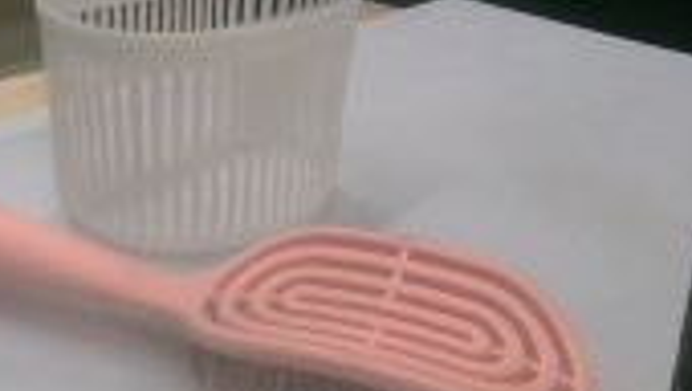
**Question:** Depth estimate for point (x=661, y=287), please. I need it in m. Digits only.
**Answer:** 0.368

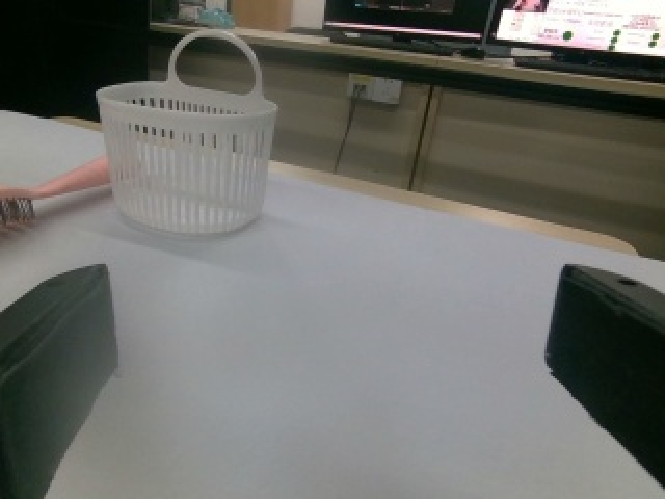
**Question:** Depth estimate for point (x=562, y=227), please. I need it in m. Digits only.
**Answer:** 0.509

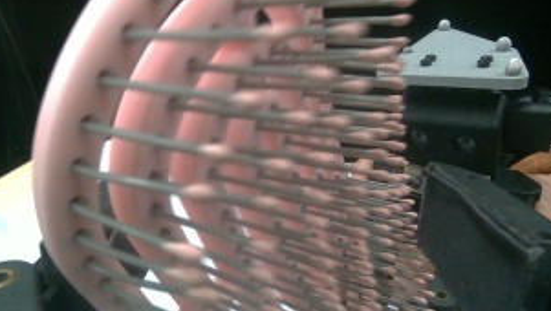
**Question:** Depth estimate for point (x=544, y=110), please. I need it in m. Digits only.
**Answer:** 0.156

